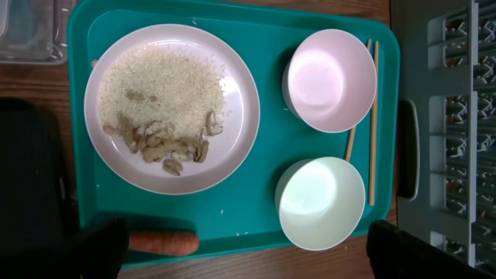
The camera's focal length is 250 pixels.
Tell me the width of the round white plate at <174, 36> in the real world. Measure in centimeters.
About 18.5 centimeters.
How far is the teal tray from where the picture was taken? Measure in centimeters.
Around 32.3 centimeters.
